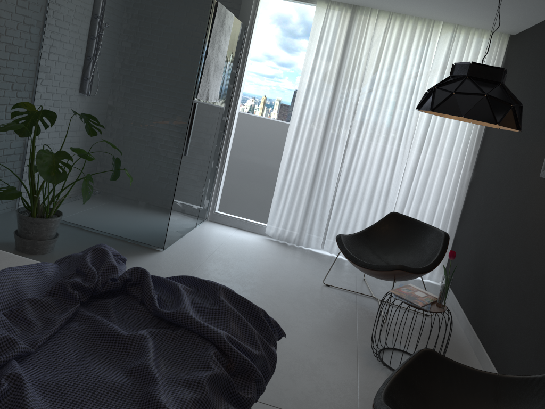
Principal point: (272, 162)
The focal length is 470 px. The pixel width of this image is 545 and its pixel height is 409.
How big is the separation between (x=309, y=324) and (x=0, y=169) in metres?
2.77

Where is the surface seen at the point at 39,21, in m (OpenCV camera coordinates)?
(-1.92, -1.16, 3.88)

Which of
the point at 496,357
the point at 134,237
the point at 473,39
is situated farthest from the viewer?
the point at 473,39

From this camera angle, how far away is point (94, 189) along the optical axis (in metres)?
4.01

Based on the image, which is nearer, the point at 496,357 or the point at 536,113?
the point at 496,357

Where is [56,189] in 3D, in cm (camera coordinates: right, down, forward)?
(-187, 24, 407)

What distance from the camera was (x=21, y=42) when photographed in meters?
3.74

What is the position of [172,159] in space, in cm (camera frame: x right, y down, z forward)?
(-82, -2, 386)

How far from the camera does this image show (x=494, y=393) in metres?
2.07

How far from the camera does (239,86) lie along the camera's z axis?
16.2 feet

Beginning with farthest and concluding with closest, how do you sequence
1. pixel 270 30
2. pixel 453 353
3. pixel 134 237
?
pixel 270 30 → pixel 134 237 → pixel 453 353

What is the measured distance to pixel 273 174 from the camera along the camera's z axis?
501 centimetres

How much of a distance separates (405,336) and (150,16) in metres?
3.12

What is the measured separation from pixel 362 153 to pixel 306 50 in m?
1.17

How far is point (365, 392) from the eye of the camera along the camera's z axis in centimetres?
257

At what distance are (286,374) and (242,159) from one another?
278cm

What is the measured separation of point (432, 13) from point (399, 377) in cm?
319

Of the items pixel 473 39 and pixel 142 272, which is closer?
pixel 142 272

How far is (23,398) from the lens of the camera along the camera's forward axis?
1.24m

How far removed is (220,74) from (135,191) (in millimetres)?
1291

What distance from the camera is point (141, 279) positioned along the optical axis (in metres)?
1.93

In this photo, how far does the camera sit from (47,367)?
4.72 feet

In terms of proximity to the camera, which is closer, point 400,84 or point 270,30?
point 400,84
